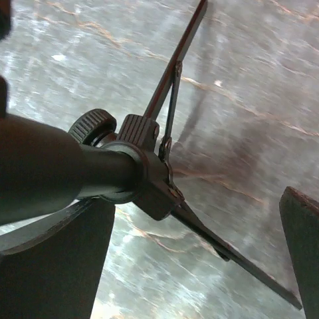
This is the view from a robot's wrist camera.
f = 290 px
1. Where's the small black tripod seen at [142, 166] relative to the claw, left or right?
left
